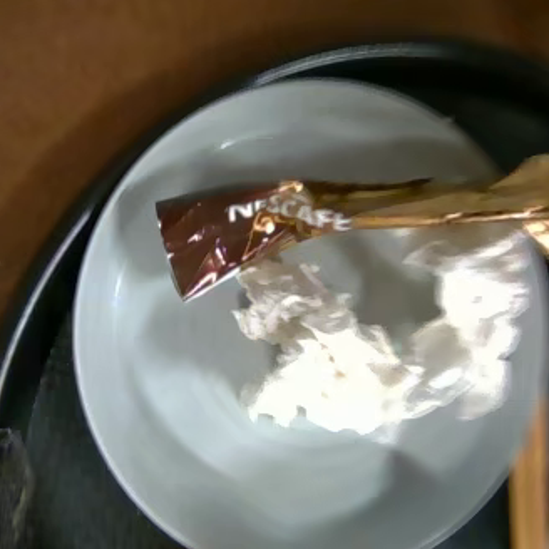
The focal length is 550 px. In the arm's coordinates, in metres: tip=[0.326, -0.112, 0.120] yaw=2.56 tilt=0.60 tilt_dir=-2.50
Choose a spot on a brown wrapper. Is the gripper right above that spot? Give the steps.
Brown wrapper: pixel (230, 226)
Going straight down, the gripper lands at: (222, 383)
Offset right in the image ≈ -0.001 m
Offset up in the image ≈ 0.057 m
Image right, in the arm's axes = (cos(yaw), sin(yaw)) = (cos(2.56), sin(2.56)) = (-0.836, 0.549)
Image up, in the arm's axes = (-sin(yaw), cos(yaw)) = (-0.549, -0.836)
Move = offset right × image right + offset up × image up = -0.001 × (-0.836, 0.549) + 0.057 × (-0.549, -0.836) = (-0.030, -0.048) m
Goal = tip + move = (0.326, -0.112) + (-0.030, -0.048) = (0.296, -0.160) m
Length of the move = √((-0.030)² + (-0.048)²) = 0.057 m
Lined up (within 0.02 m)? 0.057 ≥ 0.02, so no
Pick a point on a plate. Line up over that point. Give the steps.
Plate: pixel (263, 491)
Going straight down, the gripper lands at: (222, 383)
Offset right in the image ≈ 0.018 m
Offset up in the image ≈ -0.042 m
Image right, in the arm's axes = (cos(yaw), sin(yaw)) = (cos(2.56), sin(2.56)) = (-0.836, 0.549)
Image up, in the arm's axes = (-sin(yaw), cos(yaw)) = (-0.549, -0.836)
Move = offset right × image right + offset up × image up = 0.018 × (-0.836, 0.549) + (-0.042) × (-0.549, -0.836) = (0.008, 0.045) m
Goal = tip + move = (0.326, -0.112) + (0.008, 0.045) = (0.334, -0.067) m
Length of the move = √(0.008² + 0.045²) = 0.046 m
Already lined up (within 0.02 m)? 0.046 ≥ 0.02, so no
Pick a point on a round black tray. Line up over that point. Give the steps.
Round black tray: pixel (516, 104)
Going straight down, the gripper lands at: (222, 383)
Offset right in the image ≈ 0.134 m
Offset up in the image ≈ 0.127 m
Image right, in the arm's axes = (cos(yaw), sin(yaw)) = (cos(2.56), sin(2.56)) = (-0.836, 0.549)
Image up, in the arm's axes = (-sin(yaw), cos(yaw)) = (-0.549, -0.836)
Move = offset right × image right + offset up × image up = 0.134 × (-0.836, 0.549) + 0.127 × (-0.549, -0.836) = (-0.182, -0.033) m
Goal = tip + move = (0.326, -0.112) + (-0.182, -0.033) = (0.144, -0.145) m
Length of the move = √((-0.182)² + (-0.033)²) = 0.185 m
Already lined up (within 0.02 m)? 0.185 ≥ 0.02, so no
